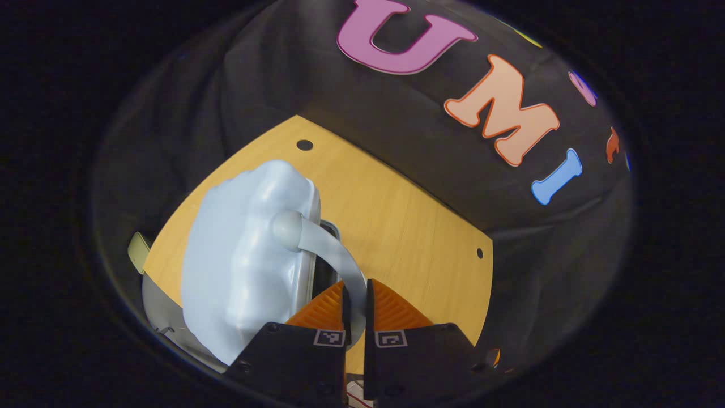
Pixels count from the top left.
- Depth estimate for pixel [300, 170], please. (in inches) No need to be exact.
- Around 19 inches.
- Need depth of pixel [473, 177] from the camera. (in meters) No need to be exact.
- Around 0.52 meters.
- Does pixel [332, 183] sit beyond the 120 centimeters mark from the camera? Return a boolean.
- False
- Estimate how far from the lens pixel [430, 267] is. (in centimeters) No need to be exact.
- Around 51 centimeters.
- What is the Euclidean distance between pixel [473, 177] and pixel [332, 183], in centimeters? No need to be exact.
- Around 46 centimeters.
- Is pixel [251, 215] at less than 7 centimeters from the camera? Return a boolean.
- False
